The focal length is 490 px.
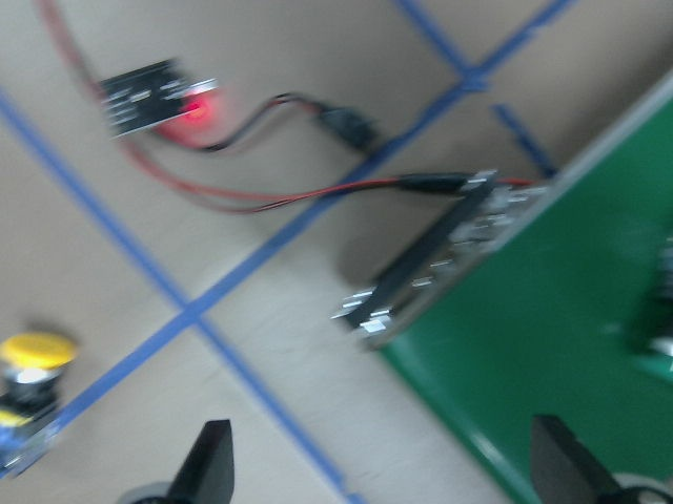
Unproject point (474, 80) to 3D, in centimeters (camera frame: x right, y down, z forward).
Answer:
(8.6, -11.1, 31.2)

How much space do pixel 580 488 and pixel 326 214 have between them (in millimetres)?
225

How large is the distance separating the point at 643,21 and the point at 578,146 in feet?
0.296

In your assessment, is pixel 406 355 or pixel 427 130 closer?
pixel 406 355

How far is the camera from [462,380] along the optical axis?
248 mm

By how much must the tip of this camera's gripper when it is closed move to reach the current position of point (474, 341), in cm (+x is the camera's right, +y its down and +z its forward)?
(5.6, -1.3, 8.7)

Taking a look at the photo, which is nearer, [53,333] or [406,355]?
[406,355]

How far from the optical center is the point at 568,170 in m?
0.252

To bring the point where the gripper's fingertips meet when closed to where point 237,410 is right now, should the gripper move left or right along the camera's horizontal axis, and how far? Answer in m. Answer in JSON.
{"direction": "left", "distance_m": 0.079}

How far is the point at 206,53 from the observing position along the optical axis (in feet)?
1.005

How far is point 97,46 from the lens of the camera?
0.304 m

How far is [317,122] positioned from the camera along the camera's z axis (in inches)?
12.20

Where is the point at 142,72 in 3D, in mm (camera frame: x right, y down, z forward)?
(-118, -109, 292)

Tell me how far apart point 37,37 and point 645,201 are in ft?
1.195

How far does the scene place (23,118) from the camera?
1.002 ft

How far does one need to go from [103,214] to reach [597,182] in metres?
0.287

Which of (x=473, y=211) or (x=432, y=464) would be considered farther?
(x=432, y=464)

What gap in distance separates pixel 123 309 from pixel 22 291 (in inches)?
2.58

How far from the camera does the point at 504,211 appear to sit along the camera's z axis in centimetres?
26.2

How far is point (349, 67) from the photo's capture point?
12.17 inches

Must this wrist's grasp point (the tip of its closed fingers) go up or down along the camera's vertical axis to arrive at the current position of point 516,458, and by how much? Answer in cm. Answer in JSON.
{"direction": "down", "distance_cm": 4.8}

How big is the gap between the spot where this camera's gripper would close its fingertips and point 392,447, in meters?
0.179

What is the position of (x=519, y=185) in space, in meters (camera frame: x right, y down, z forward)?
(0.116, -0.044, 0.312)

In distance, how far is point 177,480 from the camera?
0.113m
